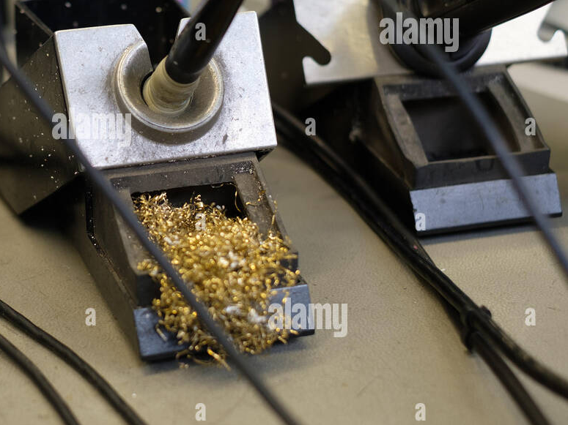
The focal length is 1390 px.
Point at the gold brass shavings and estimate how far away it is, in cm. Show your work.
Pixel: (216, 273)
Edges: (159, 194), (268, 347)
Span in the image = √((268 - 159)² + (347 - 194)²) = 188 px
True span ≈ 6.5 cm
Distance = focal length × true span / span in the image = 1390 × 6.5 / 188 = 48.1 cm
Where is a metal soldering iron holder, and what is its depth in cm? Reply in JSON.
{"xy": [127, 135], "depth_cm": 50.4}
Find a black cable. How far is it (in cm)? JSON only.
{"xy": [8, 309], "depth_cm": 50.1}
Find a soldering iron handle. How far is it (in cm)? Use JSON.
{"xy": [222, 4], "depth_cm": 44.0}
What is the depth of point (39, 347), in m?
0.487
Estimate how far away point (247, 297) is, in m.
0.469
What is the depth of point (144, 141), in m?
0.505
